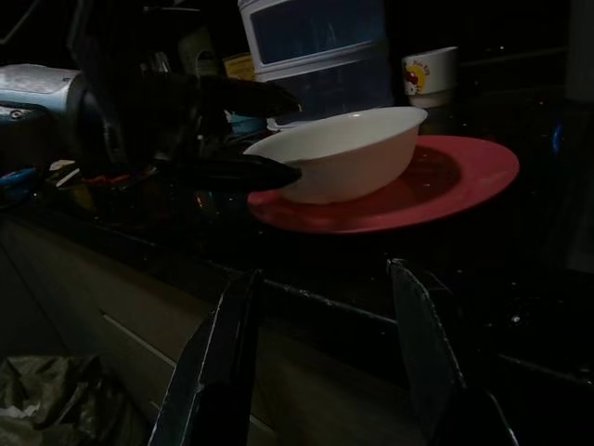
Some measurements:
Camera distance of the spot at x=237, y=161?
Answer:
24.0 centimeters.
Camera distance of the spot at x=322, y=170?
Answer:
25.5 centimeters.
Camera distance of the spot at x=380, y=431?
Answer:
26.3 centimeters.
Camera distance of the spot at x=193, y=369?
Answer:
7.0 centimeters.
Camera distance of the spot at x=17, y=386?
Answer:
84.9 centimeters.
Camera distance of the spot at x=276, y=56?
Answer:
61.5 centimeters.
